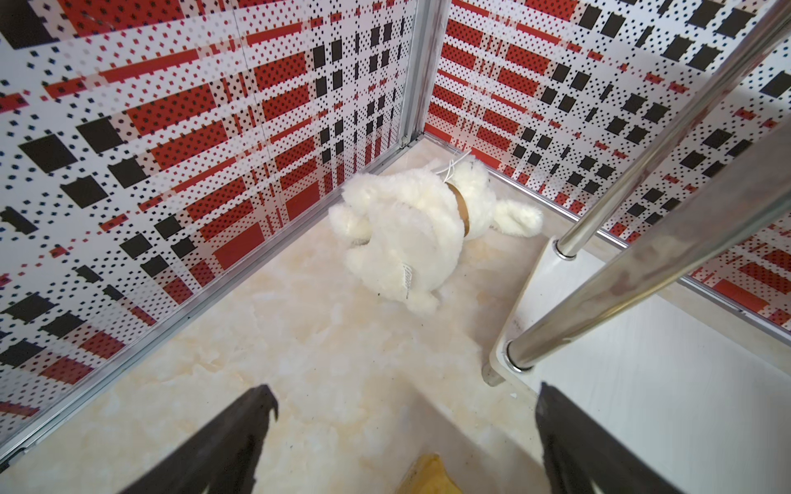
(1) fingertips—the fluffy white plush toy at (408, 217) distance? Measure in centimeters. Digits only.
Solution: 19.8
